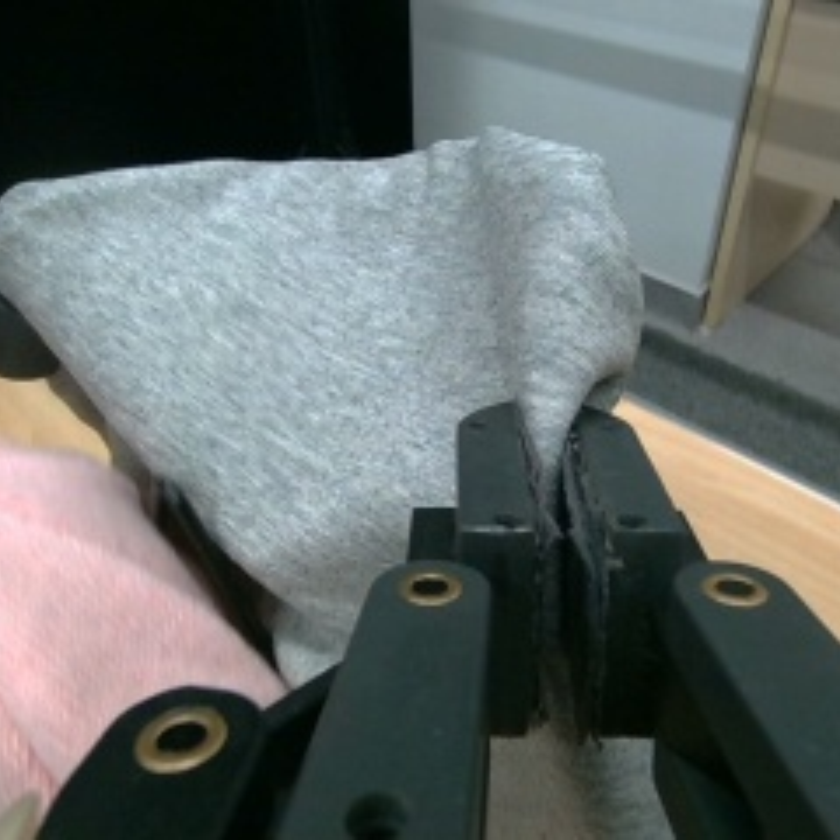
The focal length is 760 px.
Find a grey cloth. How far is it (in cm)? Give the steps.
Location: (288, 309)
Edge pixels: (139, 452), (543, 140)
Apparent size = √((543 − 139)² + (452 − 140)²) = 510 px
Physical size ≈ 10.5 cm
Distance = focal length × physical size ÷ apparent size = 760 × 10.5 ÷ 510 = 15.6 cm
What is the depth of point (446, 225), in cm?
16.6
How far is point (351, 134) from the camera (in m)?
1.519
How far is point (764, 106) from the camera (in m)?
1.214
